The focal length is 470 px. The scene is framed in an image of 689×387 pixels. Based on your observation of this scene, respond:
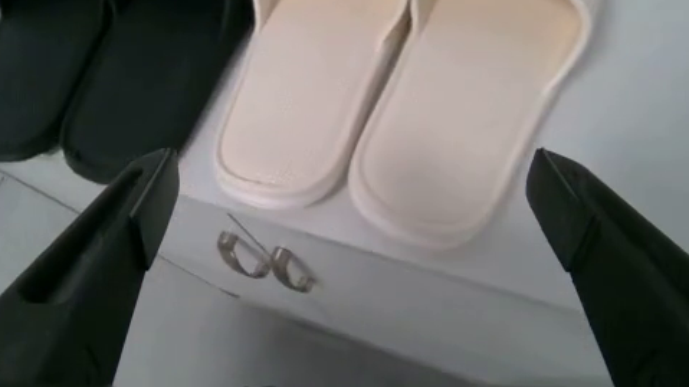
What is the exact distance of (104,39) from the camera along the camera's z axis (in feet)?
1.162

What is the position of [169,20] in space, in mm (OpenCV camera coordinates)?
(-135, -133, 353)

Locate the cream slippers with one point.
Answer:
[406, 75]

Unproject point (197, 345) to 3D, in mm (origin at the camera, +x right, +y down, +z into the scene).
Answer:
(-321, 333, 1015)

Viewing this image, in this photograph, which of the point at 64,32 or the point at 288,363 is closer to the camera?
the point at 64,32

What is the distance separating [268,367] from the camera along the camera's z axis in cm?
98.1

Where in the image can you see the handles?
(258, 261)

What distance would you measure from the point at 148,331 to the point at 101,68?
0.848 meters

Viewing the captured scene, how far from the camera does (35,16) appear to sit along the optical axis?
0.366 metres

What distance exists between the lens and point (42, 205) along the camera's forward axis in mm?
1206

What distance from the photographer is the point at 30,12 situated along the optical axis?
0.369 m

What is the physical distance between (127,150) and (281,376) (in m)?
0.774

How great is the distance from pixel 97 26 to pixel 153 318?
0.847 m

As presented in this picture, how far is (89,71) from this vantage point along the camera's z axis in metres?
0.343

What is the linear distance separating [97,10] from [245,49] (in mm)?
128

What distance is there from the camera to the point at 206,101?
12.99 inches

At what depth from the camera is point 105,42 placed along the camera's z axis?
35.1 cm

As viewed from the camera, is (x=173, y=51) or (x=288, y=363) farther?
(x=288, y=363)
